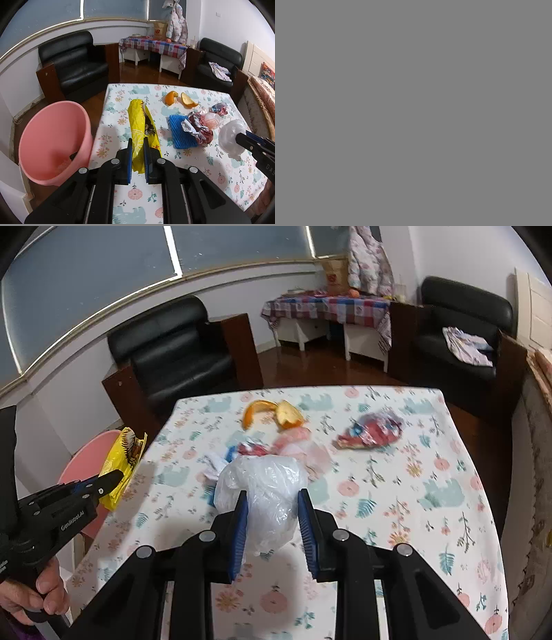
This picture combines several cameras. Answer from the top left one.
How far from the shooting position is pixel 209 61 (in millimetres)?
1225

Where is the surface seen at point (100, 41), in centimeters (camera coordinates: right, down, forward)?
(-63.6, -123.1, 142.6)

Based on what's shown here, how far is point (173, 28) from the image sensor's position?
120.8 cm

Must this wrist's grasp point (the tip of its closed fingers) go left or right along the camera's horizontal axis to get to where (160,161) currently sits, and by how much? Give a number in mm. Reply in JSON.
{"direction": "right", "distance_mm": 18}

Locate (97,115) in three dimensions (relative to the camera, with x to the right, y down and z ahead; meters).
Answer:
(-0.371, 0.017, 0.924)

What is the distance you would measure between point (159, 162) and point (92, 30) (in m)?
1.894

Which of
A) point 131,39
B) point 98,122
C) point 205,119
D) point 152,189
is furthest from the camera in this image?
point 131,39

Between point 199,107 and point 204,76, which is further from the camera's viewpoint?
point 204,76

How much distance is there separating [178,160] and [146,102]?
178 millimetres

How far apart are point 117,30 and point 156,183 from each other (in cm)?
217.9

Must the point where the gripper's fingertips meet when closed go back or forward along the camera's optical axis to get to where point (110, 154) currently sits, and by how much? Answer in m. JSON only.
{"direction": "forward", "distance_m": 0.058}

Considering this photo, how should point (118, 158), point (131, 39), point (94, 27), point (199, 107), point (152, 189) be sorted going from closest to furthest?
1. point (118, 158)
2. point (152, 189)
3. point (199, 107)
4. point (94, 27)
5. point (131, 39)

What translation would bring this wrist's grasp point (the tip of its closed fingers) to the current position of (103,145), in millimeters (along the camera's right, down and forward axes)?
(-68, 29, 65)

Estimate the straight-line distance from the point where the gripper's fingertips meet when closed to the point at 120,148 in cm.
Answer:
8.5

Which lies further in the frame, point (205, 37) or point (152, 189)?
point (205, 37)

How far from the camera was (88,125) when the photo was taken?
188 millimetres

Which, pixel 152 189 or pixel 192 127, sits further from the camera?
pixel 192 127

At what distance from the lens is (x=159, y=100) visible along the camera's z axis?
30.9 cm

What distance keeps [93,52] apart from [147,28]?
170.5 cm

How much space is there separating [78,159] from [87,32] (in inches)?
65.48

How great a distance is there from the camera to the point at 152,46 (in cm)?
141.1

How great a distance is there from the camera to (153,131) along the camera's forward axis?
13.3 cm

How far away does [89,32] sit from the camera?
1.069 meters

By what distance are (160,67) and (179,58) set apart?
42.3cm

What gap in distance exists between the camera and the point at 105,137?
8.29 inches

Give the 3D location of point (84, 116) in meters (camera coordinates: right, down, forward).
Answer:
(-0.113, 0.005, 0.205)

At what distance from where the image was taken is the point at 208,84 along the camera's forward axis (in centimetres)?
111.2
